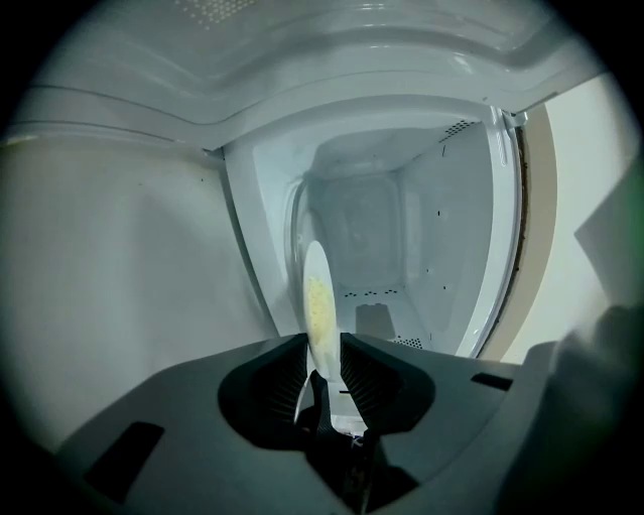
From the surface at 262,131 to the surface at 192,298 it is 11.9cm.
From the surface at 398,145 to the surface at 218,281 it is 24.7cm.
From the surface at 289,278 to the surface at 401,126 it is 15.5cm.
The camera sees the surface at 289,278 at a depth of 13.6cm.
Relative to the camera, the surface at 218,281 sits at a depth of 10.2cm.
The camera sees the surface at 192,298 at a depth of 8.0cm.
